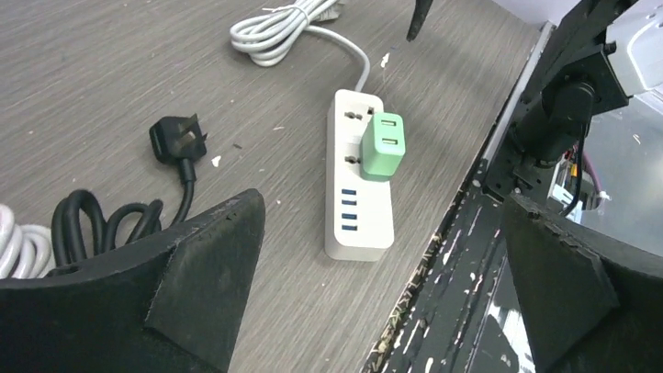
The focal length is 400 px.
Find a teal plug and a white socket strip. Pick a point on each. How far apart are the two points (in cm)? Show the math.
Teal plug: pixel (382, 145), depth: about 30.3 cm
White socket strip: pixel (358, 223), depth: about 31.1 cm
Gap in the image plane: about 6.4 cm
Depth gap = 31.1 - 30.3 = 0.8 cm
Straight-line distance = sqrt(gap in the image plane^2 + depth gap^2) = sqrt(6.4^2 + 0.8^2) = 6.4 cm
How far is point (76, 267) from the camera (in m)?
0.080
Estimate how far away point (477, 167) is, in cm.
43.0
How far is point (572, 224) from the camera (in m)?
0.108
